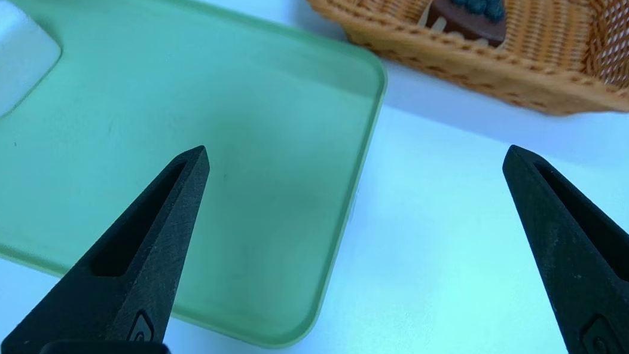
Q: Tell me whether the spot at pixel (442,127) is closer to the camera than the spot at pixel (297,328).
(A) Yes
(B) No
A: (B)
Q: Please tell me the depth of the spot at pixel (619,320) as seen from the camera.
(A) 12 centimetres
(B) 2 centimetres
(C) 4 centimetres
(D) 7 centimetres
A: (D)
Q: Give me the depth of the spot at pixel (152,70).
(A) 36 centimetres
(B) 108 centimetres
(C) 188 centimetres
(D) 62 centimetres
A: (A)
